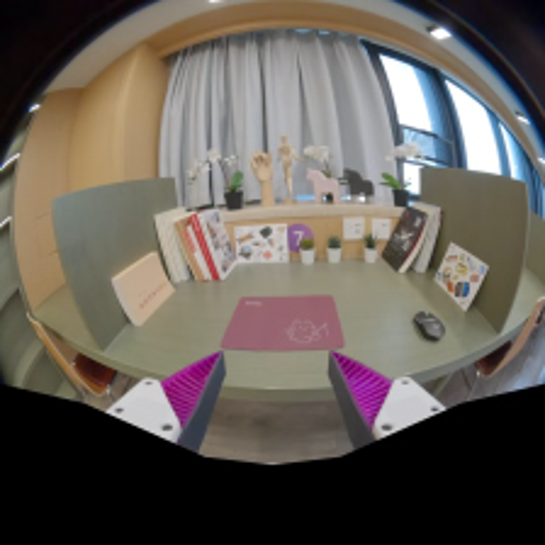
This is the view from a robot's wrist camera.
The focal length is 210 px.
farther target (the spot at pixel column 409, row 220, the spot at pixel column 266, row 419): The spot at pixel column 266, row 419.
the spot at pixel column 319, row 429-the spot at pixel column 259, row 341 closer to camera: The spot at pixel column 259, row 341.
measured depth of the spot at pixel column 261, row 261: 0.869m.
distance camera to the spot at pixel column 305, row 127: 1.035m.
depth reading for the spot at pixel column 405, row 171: 1.135m.
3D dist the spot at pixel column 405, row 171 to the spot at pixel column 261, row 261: 1.188m.
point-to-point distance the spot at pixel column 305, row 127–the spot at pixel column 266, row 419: 1.660m.
